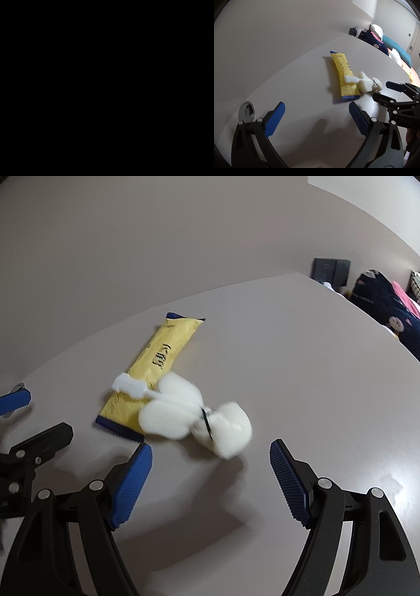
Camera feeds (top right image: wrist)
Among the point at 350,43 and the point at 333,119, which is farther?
the point at 350,43

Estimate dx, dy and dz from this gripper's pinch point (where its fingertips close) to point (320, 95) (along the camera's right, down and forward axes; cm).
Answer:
(0.7, -0.8, 3.1)

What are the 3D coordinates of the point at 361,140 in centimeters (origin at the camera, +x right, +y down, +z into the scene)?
(8.3, 11.1, 10.3)

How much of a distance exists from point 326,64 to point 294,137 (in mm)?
192

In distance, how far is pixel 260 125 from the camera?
5.4cm

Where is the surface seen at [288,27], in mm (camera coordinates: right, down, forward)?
(-68, -128, 144)

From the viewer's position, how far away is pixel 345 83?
15.7 cm

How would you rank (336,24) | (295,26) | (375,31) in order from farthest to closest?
(375,31), (336,24), (295,26)

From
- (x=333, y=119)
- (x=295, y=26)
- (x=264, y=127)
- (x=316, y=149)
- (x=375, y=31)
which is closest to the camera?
(x=264, y=127)

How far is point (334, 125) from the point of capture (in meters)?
0.125

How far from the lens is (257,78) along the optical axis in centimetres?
15.2

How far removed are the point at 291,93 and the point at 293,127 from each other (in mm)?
70

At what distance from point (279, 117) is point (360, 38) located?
705 mm

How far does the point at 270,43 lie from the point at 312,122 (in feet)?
0.594

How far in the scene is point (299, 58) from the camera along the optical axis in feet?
0.762

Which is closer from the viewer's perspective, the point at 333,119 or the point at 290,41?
the point at 333,119

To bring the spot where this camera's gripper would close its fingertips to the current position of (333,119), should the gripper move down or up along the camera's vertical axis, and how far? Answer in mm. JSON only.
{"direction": "down", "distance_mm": 32}

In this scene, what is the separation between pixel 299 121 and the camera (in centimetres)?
12.9

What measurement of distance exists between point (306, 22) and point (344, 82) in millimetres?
186

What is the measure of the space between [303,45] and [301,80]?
0.113 m

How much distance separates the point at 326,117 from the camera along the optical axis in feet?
0.441

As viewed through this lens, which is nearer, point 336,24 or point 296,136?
point 296,136

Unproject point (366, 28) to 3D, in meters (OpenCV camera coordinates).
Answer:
(0.789, -0.866, 0.872)

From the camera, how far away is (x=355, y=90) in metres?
0.152

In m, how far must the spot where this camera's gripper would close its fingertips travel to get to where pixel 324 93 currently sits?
0.038

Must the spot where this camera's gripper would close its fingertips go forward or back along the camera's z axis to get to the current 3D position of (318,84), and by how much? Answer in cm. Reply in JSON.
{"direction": "forward", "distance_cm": 4.6}

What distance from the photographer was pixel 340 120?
13.0 cm
